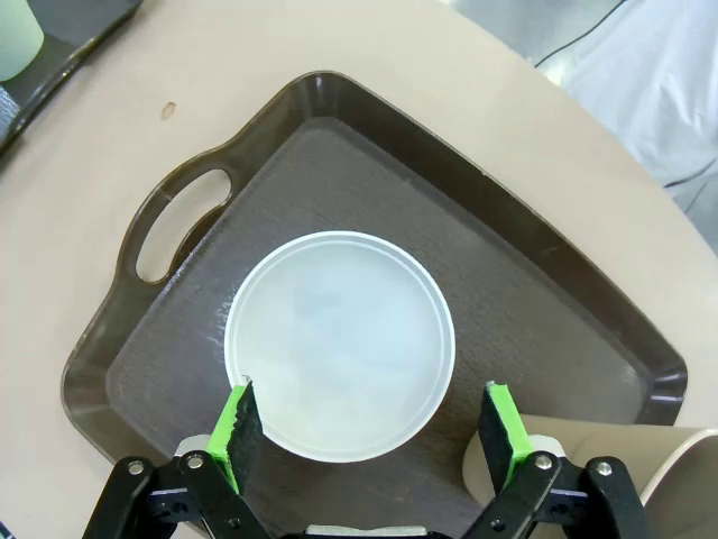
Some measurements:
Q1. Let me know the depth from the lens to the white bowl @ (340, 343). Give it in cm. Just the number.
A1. 22.7

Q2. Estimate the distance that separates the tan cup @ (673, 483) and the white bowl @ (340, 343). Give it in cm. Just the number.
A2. 19.5

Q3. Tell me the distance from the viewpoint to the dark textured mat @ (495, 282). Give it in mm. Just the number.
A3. 264

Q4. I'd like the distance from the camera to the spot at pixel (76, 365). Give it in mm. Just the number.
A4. 202

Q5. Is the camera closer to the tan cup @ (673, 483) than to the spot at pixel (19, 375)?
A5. Yes.

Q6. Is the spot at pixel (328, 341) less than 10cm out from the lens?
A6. No.

